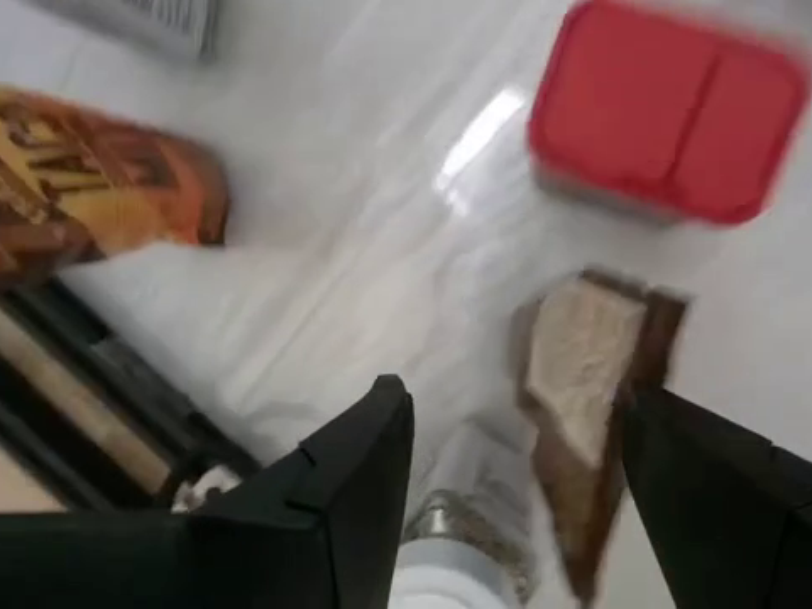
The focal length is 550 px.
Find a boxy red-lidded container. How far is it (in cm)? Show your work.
Location: (670, 104)
Endpoints: (545, 76), (786, 148)
Size in pixels = sqrt((786 - 545)**2 + (148 - 76)**2) = 252 px
True size ~ 6.1 cm
Distance = focal length * true size / size in pixels = 550 * 6.1 / 252 = 13.3 cm
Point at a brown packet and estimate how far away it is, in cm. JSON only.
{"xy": [117, 197], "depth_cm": 17.5}
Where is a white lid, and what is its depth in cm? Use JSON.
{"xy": [449, 577], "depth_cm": 12.1}
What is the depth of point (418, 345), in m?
0.23
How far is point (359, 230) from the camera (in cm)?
22.0
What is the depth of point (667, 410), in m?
0.09
